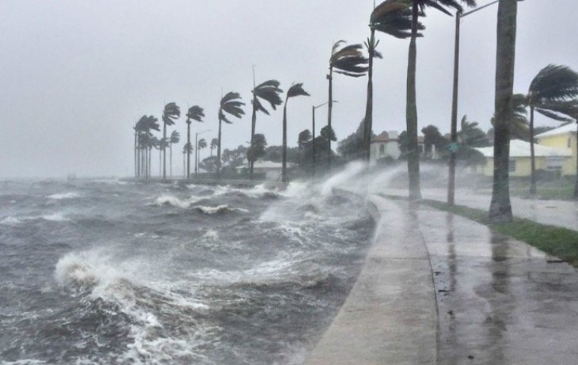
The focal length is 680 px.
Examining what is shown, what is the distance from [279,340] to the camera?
6293 millimetres

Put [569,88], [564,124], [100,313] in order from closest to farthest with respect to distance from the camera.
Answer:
[100,313]
[569,88]
[564,124]

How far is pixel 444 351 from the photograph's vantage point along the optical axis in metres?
5.02

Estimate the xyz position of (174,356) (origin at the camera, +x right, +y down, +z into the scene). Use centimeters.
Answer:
(-99, 150, 584)

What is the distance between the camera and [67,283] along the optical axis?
9273mm

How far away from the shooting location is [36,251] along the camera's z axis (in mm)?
13180

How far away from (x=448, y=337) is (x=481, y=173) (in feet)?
134

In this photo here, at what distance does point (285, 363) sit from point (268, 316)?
5.72ft

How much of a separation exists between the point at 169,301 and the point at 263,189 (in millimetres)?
36615

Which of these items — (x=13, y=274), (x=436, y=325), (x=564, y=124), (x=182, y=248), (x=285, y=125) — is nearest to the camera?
(x=436, y=325)

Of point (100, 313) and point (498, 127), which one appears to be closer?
point (100, 313)

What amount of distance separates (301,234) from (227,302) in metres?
7.66

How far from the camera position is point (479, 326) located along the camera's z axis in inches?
223

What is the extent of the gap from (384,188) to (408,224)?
2794cm

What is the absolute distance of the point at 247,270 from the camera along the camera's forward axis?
10.8 meters

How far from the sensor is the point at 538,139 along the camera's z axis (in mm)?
44812

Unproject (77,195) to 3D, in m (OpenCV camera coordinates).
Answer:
(-10.74, 0.64, 34.28)

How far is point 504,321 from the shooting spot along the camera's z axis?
5801mm

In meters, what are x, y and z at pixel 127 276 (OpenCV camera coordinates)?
(-2.25, 1.31, 9.38)

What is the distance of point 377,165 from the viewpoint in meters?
53.8

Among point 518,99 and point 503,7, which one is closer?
point 503,7

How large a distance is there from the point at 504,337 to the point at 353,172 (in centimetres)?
4330

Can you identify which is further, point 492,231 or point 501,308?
point 492,231
